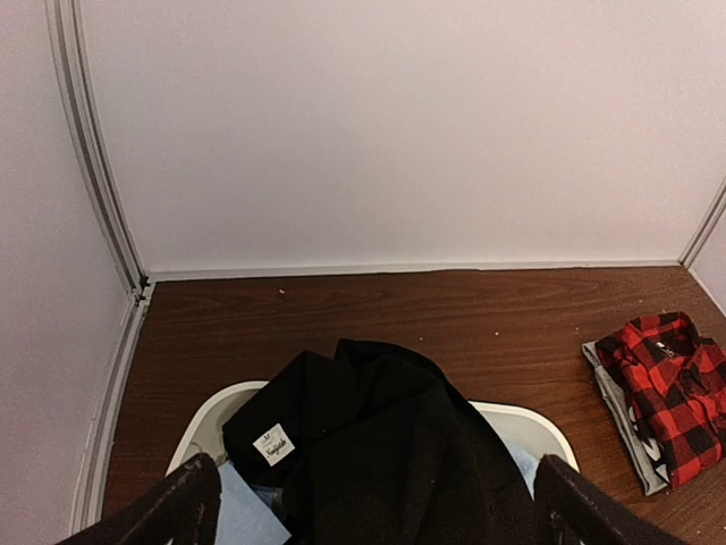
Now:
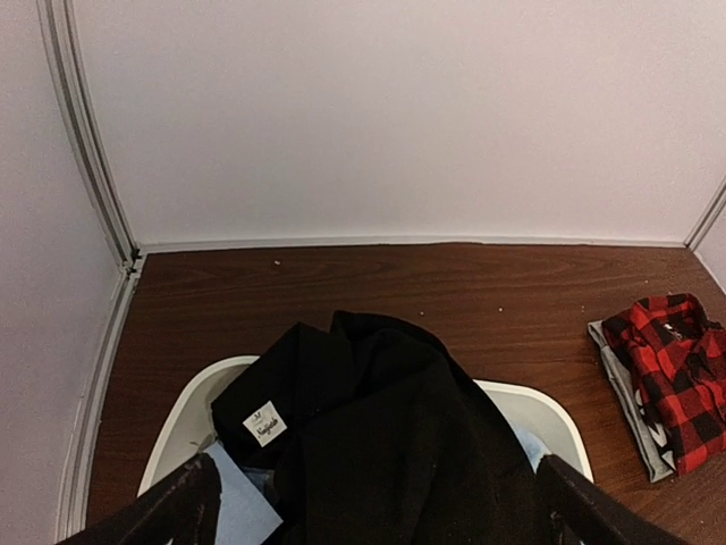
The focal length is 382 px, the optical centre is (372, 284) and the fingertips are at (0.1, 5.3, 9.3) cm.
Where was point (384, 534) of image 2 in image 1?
[386, 544]
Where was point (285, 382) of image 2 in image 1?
[292, 405]
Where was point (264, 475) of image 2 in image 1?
[273, 493]
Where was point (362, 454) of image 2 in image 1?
[365, 472]
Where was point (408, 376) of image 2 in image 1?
[408, 399]
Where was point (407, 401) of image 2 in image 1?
[407, 422]
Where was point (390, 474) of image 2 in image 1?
[392, 489]
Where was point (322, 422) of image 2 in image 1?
[328, 443]
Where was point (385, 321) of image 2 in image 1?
[385, 348]
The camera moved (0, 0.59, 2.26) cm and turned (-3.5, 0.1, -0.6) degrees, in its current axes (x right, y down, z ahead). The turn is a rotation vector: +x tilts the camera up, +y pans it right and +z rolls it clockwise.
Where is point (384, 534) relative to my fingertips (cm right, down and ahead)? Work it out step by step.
In image 1: (386, 544)
Lens distortion: too large to triangulate
Depth by eye ≈ 20.4 cm
Right of the camera ≈ 0.7 cm
Down from the camera ≈ 15.6 cm
From the fingertips = (right, down, depth) - fingertips = (0.7, 15.6, 20.4) - (0.1, 5.3, 9.3) = (0.6, 10.3, 11.1) cm
Is that point where the fingertips would close? no
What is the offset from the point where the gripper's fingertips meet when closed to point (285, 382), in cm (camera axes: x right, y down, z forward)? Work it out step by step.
In image 1: (292, 405)
Lens distortion: small
With the camera's turn undone = (292, 405) rotated by (3.5, -0.1, 0.6) degrees = (292, 379)
Parallax in x = 292 - 285 = 7 px, too small to triangulate
Depth by eye ≈ 29.0 cm
Right of the camera ≈ -6.9 cm
Down from the camera ≈ 7.7 cm
From the fingertips = (right, down, depth) - fingertips = (-6.9, 7.7, 29.0) - (0.1, 5.3, 9.3) = (-7.0, 2.4, 19.7) cm
Is that point where the fingertips would close? no
